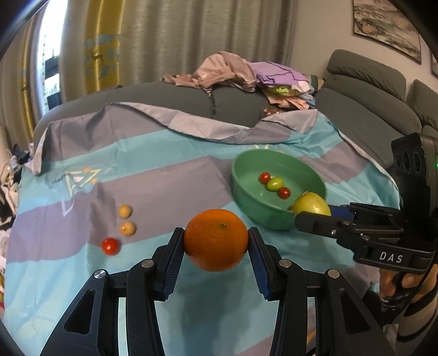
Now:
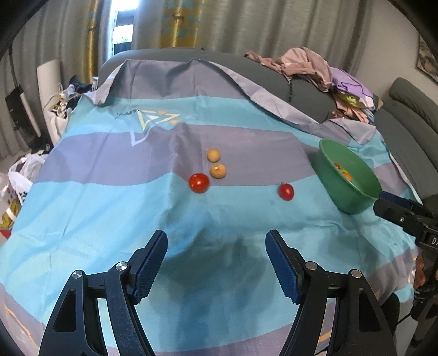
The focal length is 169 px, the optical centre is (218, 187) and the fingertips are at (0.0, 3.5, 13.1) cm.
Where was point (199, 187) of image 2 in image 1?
[111, 250]
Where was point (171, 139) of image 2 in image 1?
[87, 206]
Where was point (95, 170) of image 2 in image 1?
[42, 246]
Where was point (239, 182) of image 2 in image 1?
[149, 233]
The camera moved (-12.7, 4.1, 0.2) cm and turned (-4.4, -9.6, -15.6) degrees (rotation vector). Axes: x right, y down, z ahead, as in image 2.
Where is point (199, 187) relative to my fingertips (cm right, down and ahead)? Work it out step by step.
In image 1: (111, 250)
Lens distortion: too large to triangulate
Depth by eye: about 25.4 cm
Right of the camera = (x - centre x) * depth / focal length = (199 - 218) * 25.4 / 169 = -2.9 cm
Down from the camera = (y - centre y) * depth / focal length = (187 - 187) * 25.4 / 169 = 0.0 cm
From the fingertips = (right, down, depth) - fingertips = (-2.9, 0.0, 25.4) - (0.0, 3.5, 13.1) = (-2.9, -3.5, 12.3) cm
Between the fingers? no
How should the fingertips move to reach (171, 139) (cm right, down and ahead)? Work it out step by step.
In image 1: (87, 206)
Lens distortion: too large to triangulate
Depth by eye: about 30.3 cm
Right of the camera: about -8.8 cm
Down from the camera: about -9.2 cm
From the fingertips = (right, down, depth) - fingertips = (-8.8, -9.2, 30.3) - (0.0, 3.5, 13.1) = (-8.8, -12.7, 17.2) cm
Between the fingers? no
